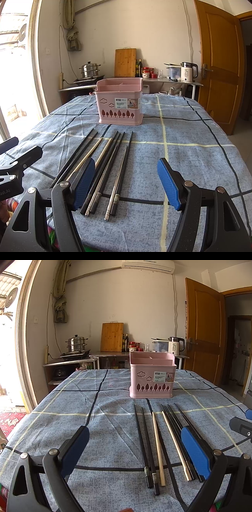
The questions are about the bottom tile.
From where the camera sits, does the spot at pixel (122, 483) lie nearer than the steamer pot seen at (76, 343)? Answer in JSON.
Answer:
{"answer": true}
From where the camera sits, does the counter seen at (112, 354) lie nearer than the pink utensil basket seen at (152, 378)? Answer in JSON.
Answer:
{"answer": false}
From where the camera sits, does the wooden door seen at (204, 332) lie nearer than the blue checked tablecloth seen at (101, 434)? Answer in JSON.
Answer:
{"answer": false}
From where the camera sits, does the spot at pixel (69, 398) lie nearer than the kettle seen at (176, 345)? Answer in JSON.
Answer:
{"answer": true}
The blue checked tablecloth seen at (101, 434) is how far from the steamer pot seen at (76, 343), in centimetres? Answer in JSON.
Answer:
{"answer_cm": 139.4}
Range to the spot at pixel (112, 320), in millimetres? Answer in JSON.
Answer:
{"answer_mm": 1553}
